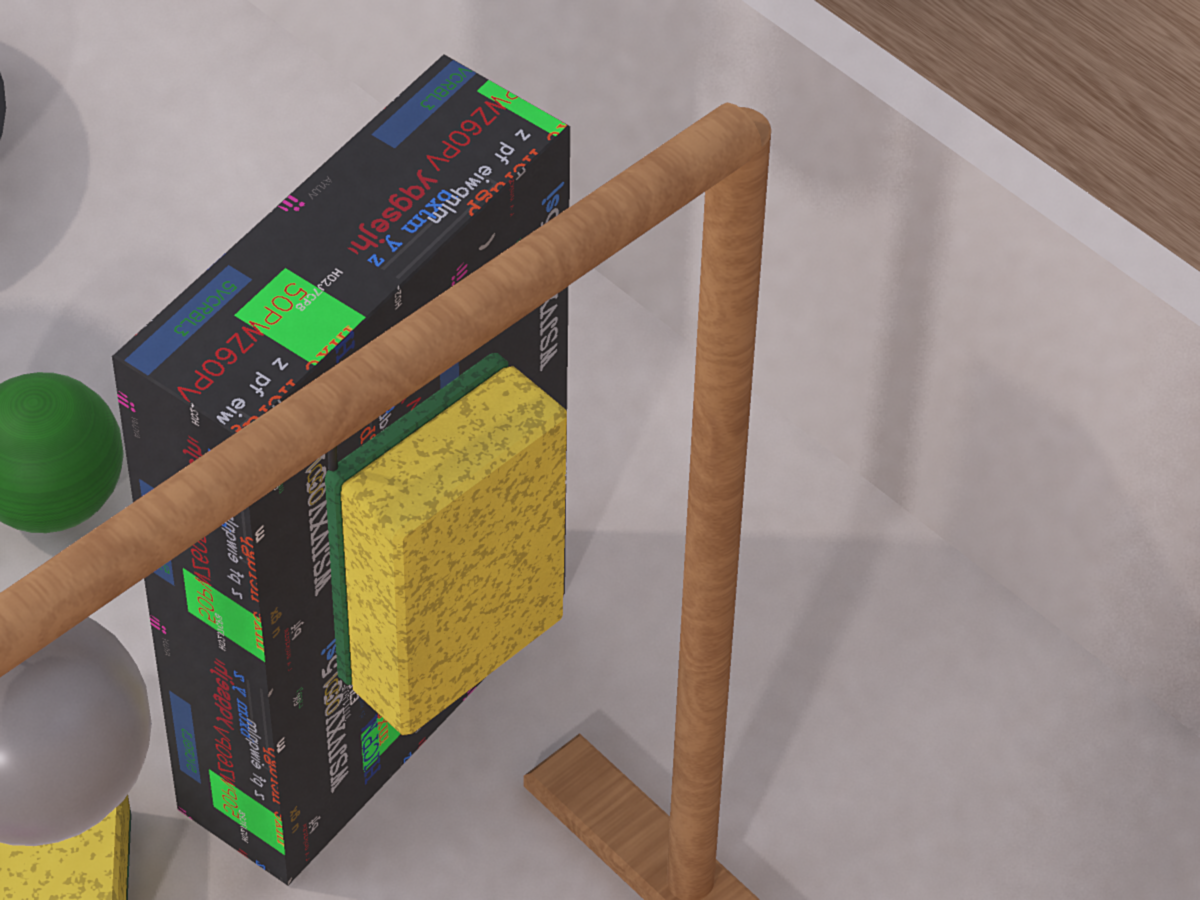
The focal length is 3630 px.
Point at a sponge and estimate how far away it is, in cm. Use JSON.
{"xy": [448, 542], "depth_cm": 103.3}
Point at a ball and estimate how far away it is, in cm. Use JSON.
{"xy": [55, 452], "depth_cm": 147.2}
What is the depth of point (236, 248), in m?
1.24
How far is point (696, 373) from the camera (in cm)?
115.6
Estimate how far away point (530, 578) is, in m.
1.08
